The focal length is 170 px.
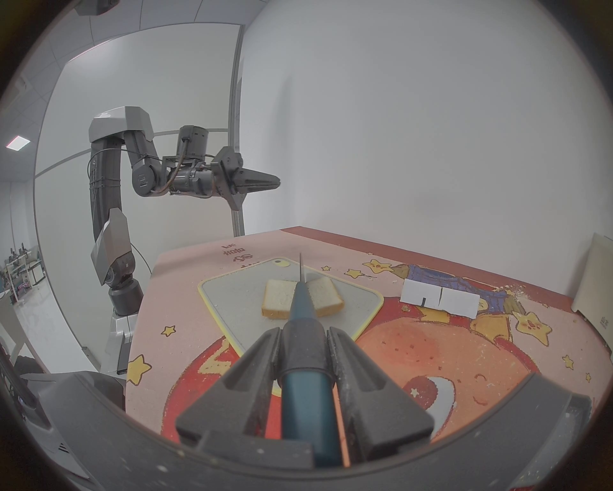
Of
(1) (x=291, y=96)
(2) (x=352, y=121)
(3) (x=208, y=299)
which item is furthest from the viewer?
(1) (x=291, y=96)

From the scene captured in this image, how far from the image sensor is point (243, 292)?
250 millimetres

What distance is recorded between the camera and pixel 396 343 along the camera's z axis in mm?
149

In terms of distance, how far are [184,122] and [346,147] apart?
59.1 centimetres

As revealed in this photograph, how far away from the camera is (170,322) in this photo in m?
0.17

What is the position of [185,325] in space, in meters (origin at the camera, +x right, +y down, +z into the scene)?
(-0.154, 0.104, 0.171)

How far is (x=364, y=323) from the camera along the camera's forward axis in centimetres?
17.9

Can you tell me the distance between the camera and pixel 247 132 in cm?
109.6

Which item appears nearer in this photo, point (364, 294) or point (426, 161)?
point (364, 294)

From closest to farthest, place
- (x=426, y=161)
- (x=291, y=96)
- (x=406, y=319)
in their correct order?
(x=406, y=319)
(x=426, y=161)
(x=291, y=96)

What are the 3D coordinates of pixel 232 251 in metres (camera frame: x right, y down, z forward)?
(-0.211, 0.018, 0.454)

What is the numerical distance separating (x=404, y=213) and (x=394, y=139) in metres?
0.22

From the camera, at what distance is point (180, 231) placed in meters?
0.52

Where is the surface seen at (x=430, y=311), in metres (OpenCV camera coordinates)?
(0.175, 0.093, 0.187)

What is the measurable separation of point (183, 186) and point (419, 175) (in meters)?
0.53

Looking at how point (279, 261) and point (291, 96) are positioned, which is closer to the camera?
point (279, 261)

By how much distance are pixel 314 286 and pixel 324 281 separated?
20 mm

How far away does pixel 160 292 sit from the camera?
9.16 inches

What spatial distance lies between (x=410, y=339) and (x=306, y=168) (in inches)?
28.19

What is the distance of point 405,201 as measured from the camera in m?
0.41

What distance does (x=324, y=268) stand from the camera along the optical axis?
1.119 ft

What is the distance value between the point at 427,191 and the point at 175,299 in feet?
1.96
